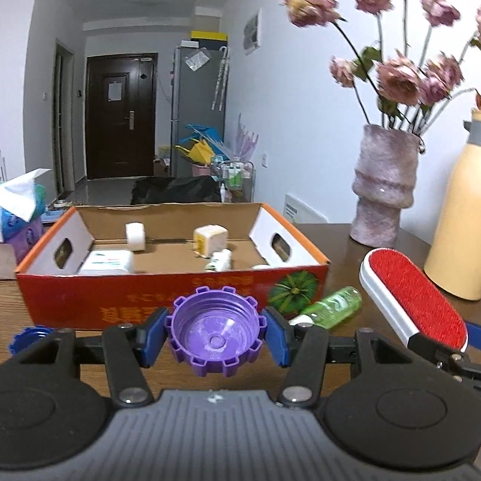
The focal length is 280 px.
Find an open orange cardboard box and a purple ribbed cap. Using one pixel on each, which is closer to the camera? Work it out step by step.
Open orange cardboard box: at (146, 291), depth ~ 25.4 cm
Purple ribbed cap: at (216, 334), depth ~ 14.7 cm
Comparison: 14.7 < 25.4
Answer: purple ribbed cap
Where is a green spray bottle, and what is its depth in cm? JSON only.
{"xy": [334, 307], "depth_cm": 27.9}
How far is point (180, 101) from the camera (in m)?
2.606
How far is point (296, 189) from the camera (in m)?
1.413
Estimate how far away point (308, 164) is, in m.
1.270
